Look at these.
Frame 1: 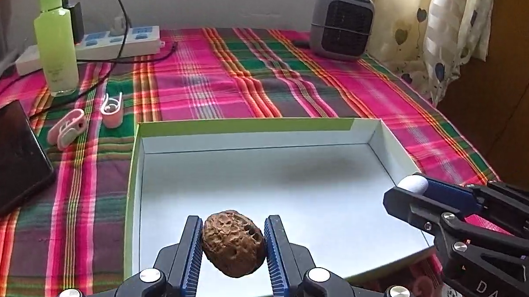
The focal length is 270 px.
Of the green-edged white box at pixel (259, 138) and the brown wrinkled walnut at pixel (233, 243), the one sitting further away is the green-edged white box.
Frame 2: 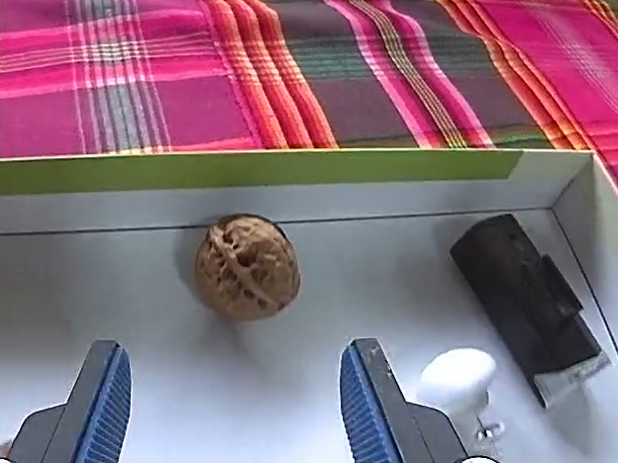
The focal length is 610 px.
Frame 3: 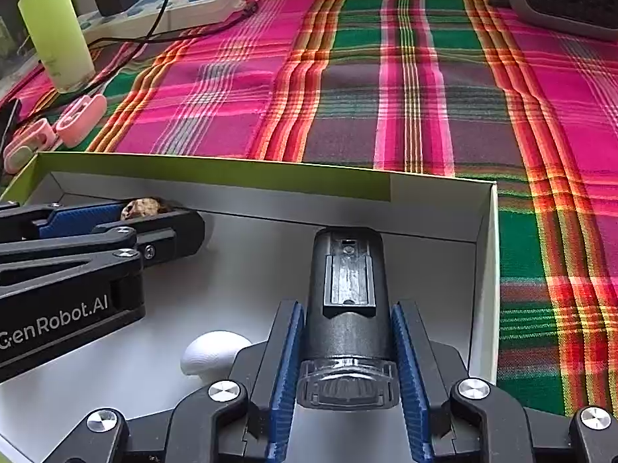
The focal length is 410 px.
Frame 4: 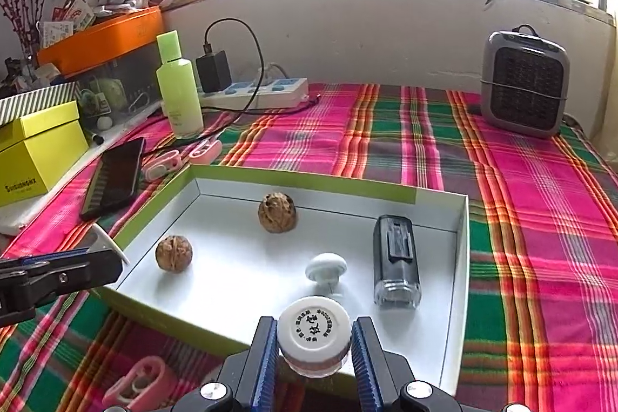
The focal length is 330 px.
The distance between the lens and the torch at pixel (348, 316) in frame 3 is 11 centimeters.
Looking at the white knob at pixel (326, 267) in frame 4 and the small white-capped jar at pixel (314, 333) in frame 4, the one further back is the white knob.
